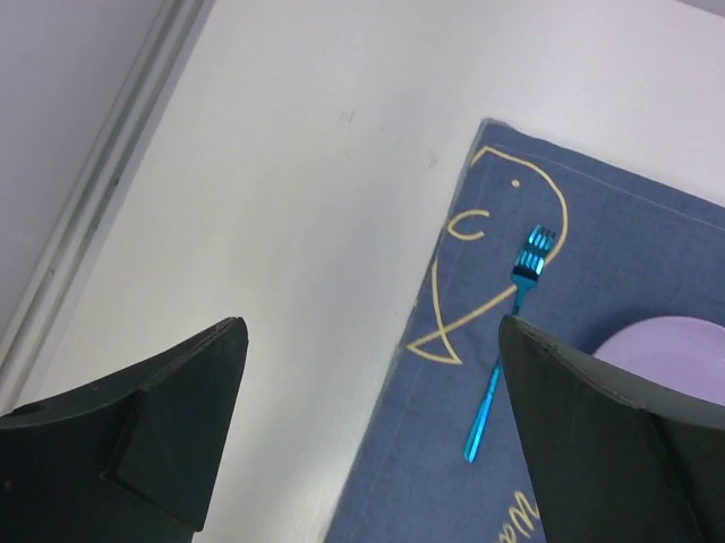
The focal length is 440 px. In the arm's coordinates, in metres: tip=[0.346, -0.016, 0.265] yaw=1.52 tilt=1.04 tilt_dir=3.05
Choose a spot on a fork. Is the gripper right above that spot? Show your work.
Fork: at (529, 265)
Going straight down, the gripper lands at: (354, 340)
Error right in the picture: about 0.159 m
Error up in the picture: about 0.067 m
Picture right, in the arm's axes = (cos(yaw), sin(yaw)) = (cos(1.52), sin(1.52)) = (0.051, 0.999)
Picture up, in the arm's axes = (-sin(yaw), cos(yaw)) = (-0.999, 0.051)
Move = error right * picture right + error up * picture up = 0.159 * (0.051, 0.999) + 0.067 * (-0.999, 0.051) = (-0.059, 0.162) m
Target = tip + move = (0.346, -0.016) + (-0.059, 0.162) = (0.287, 0.146) m
Distance to move = sqrt((-0.059)^2 + 0.162^2) = 0.172 m
Lined up (within 0.02 m)? 0.172 >= 0.02, so no
